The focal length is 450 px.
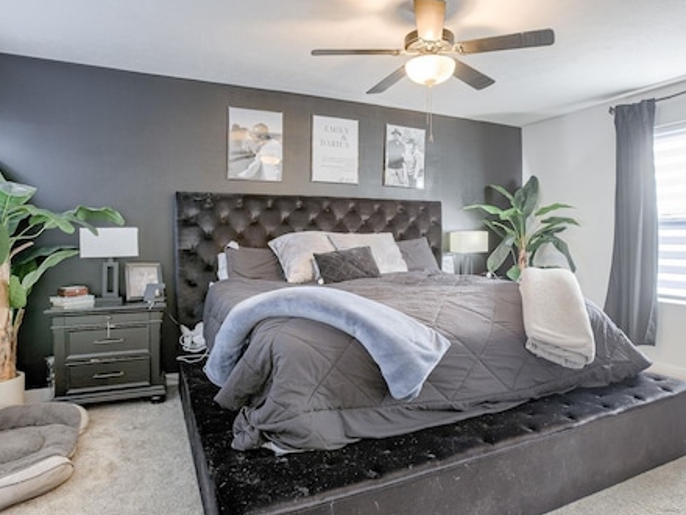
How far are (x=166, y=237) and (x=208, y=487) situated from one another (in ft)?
8.19

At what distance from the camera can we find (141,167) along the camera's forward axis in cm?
358

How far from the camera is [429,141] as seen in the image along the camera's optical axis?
4.61m

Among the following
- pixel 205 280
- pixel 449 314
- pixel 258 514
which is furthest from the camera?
pixel 205 280

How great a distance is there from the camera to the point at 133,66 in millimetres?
3440

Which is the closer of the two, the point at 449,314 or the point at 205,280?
the point at 449,314

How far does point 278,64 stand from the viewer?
334cm

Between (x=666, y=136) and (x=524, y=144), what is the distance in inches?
62.4

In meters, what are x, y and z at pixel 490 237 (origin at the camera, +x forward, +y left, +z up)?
(5.06, -1.70, 0.23)

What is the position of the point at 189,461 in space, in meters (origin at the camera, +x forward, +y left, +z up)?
(2.33, 0.77, -1.03)

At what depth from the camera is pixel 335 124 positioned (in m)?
4.18

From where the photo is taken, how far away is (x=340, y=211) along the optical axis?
13.5ft

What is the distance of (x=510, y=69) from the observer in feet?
11.0

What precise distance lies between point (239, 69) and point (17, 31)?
1342 millimetres

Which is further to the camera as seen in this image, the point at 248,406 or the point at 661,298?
the point at 661,298

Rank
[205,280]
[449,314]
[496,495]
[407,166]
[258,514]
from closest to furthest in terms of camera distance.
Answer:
[258,514] → [496,495] → [449,314] → [205,280] → [407,166]

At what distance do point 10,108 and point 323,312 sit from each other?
2970 mm

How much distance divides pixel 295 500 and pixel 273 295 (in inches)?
30.7

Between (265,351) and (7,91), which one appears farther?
(7,91)

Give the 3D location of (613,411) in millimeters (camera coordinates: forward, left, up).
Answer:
(1875, -1174, -665)

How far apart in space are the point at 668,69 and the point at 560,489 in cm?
324

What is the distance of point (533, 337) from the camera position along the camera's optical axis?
1952 mm

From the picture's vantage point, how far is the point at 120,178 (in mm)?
3528
